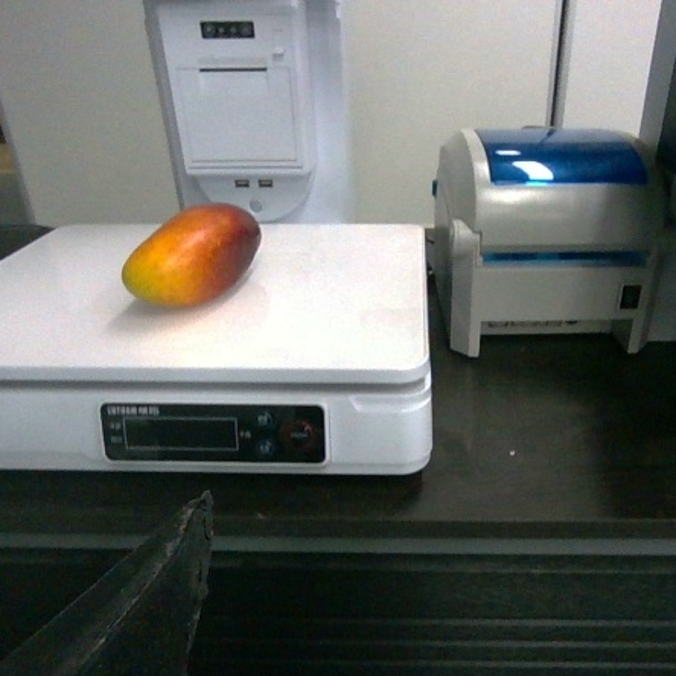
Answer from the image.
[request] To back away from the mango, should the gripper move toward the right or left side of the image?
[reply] Right
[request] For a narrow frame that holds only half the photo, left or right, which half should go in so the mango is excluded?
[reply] Right
